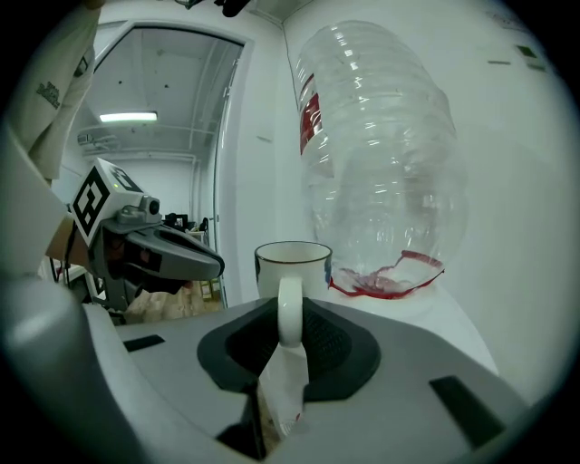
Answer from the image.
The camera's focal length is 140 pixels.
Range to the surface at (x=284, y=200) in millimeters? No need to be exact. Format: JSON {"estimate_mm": 662}
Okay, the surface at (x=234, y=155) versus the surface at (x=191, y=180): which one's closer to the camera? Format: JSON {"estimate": "surface at (x=234, y=155)"}
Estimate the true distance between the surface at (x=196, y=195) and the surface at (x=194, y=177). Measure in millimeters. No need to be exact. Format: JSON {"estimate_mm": 564}
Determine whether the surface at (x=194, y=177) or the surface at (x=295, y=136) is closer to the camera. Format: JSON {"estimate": "surface at (x=295, y=136)"}
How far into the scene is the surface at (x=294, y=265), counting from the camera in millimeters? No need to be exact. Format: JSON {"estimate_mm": 111}
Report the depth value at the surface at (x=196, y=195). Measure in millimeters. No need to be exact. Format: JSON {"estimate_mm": 3604}
